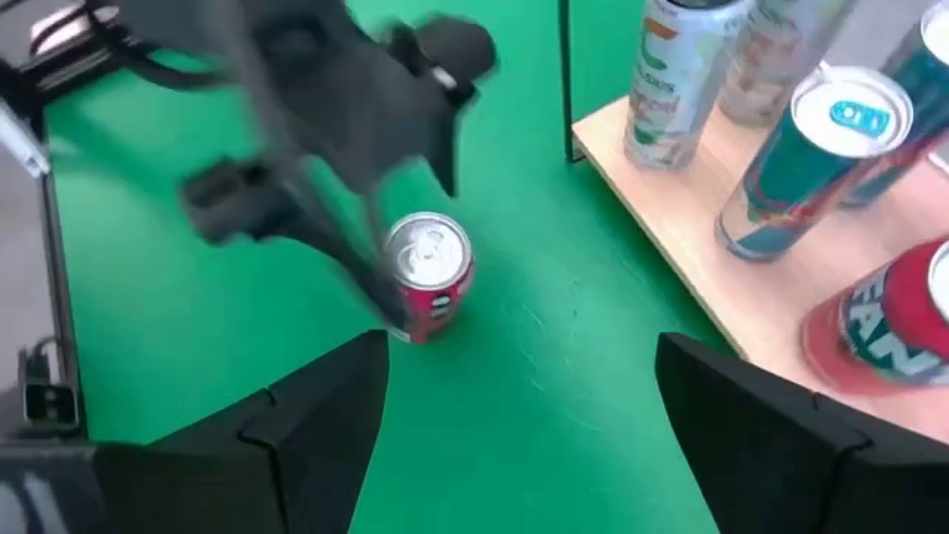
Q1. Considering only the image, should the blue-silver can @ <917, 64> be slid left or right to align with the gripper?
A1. left

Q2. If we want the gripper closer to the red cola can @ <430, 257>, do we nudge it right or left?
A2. left

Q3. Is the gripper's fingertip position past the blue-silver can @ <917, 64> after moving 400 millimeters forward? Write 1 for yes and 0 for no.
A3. 1

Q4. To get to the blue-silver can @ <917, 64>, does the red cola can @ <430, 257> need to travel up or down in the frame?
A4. up

